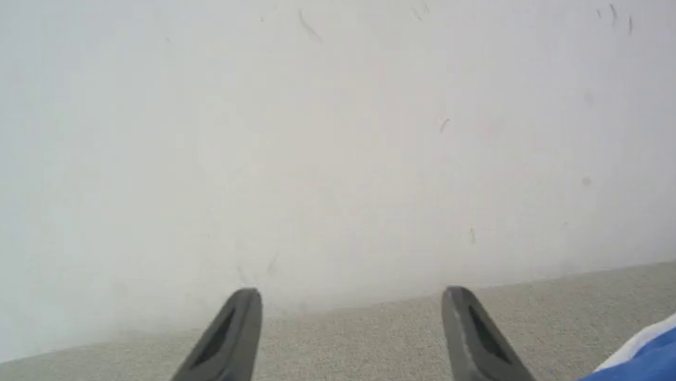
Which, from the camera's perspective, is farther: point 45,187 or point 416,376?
point 45,187

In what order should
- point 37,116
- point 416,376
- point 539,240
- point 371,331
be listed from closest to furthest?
point 416,376 < point 371,331 < point 37,116 < point 539,240

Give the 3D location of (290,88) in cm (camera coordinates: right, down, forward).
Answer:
(-4.2, -9.2, 43.1)

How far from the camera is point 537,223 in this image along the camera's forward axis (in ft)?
1.638

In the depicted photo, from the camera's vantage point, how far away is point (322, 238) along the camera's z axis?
0.498 metres

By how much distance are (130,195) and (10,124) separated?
0.385 feet

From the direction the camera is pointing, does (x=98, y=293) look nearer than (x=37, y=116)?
No

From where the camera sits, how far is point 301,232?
1.620ft

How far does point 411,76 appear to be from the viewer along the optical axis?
0.429 metres

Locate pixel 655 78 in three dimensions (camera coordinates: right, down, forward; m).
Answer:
(0.311, -0.111, 0.434)

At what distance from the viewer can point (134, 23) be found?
40.5 cm

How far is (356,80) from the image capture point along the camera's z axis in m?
0.428

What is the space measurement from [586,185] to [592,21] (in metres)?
0.167

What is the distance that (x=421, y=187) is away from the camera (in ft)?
1.560

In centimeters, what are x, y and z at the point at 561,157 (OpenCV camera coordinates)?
(23.2, -3.5, 46.7)

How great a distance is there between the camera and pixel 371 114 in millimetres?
442

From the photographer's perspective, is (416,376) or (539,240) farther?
(539,240)

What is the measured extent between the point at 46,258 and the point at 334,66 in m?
0.361

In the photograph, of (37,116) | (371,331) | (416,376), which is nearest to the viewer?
(416,376)

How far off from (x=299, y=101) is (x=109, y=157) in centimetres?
18.8

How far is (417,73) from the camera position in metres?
0.428

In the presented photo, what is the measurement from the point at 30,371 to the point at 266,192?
0.862 ft

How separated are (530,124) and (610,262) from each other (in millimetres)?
216
